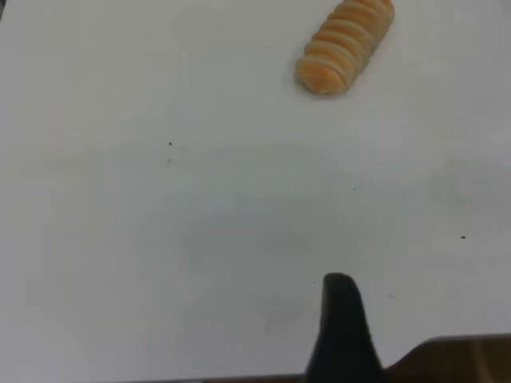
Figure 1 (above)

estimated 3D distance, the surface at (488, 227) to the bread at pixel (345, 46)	226 mm
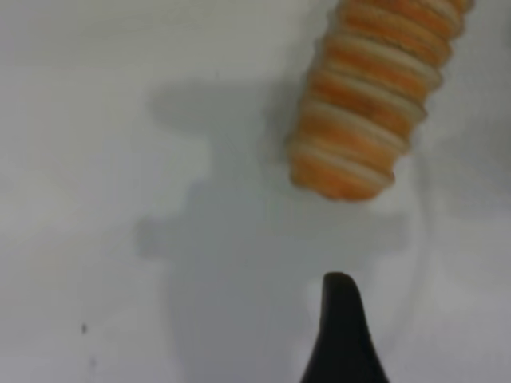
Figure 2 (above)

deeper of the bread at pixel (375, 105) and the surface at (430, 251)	The surface at (430, 251)
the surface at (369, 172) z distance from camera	252 mm
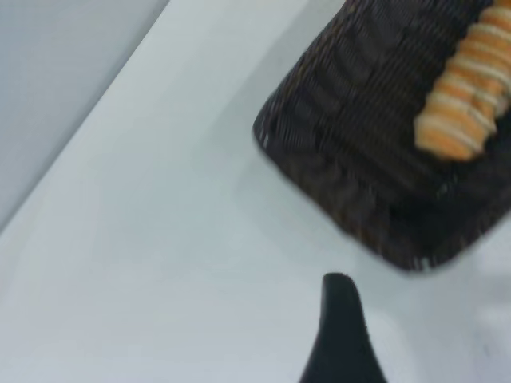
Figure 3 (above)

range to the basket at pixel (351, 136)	483 mm
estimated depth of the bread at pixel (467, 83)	417 mm
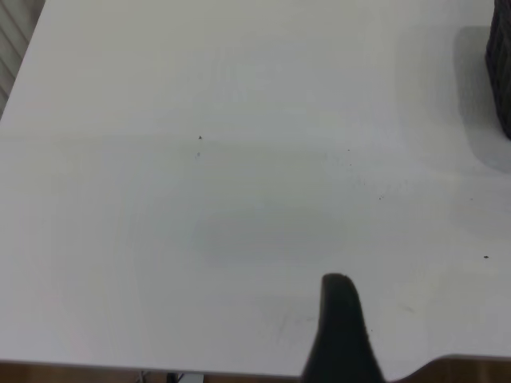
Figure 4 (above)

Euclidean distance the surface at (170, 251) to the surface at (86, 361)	114 mm
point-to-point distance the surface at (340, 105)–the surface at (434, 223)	160 mm
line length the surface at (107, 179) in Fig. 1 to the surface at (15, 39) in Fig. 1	228 mm
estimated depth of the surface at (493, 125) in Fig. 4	515 mm
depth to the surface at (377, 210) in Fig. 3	458 mm
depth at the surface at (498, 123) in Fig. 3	425 mm
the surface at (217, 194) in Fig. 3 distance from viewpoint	533 mm
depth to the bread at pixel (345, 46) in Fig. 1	507 mm
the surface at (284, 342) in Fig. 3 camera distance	503 mm
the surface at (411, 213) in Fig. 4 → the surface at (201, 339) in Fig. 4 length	226 mm
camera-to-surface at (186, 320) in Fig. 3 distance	539 mm
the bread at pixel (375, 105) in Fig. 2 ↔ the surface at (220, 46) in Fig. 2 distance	98 mm
